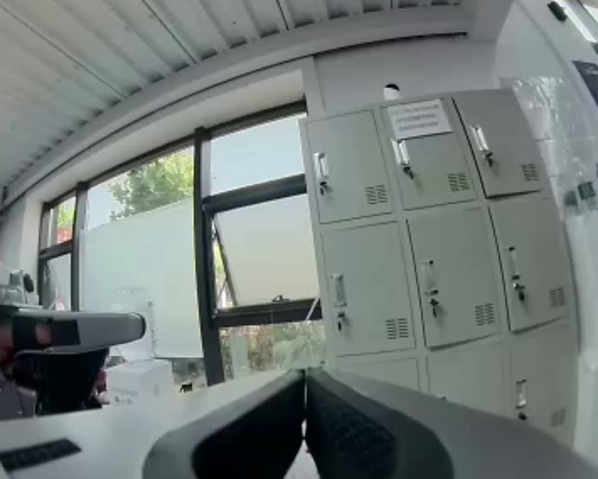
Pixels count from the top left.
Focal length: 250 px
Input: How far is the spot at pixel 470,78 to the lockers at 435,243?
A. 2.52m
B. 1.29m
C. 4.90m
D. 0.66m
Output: B
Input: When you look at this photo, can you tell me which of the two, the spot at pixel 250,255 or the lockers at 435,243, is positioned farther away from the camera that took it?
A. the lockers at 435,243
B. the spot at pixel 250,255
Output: B
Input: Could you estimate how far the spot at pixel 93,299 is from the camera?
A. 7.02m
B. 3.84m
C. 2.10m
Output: C
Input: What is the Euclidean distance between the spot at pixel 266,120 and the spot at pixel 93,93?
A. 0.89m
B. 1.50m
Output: B
